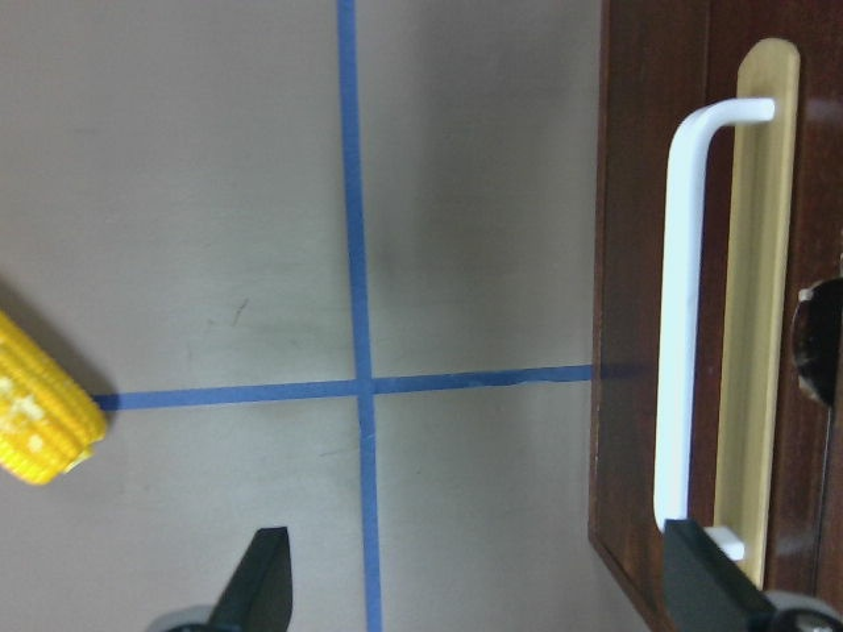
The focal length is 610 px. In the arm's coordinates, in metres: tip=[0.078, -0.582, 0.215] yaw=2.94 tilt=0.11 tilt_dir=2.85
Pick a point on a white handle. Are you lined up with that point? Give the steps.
White handle: at (692, 138)
Where the gripper would land: (409, 369)
Offset right in the image: about 0.086 m
Offset up in the image: about 0.110 m
Image right, in the arm's axes = (cos(yaw), sin(yaw)) = (cos(2.94), sin(2.94)) = (-0.980, 0.200)
Image up, in the arm's axes = (-sin(yaw), cos(yaw)) = (-0.200, -0.980)
Move = offset right * image right + offset up * image up = 0.086 * (-0.980, 0.200) + 0.110 * (-0.200, -0.980) = (-0.106, -0.091) m
Target = tip + move = (0.078, -0.582) + (-0.106, -0.091) = (-0.028, -0.673) m
Distance to move = sqrt((-0.106)^2 + (-0.091)^2) = 0.140 m
Lined up (within 0.02 m)? 0.140 >= 0.02, so no
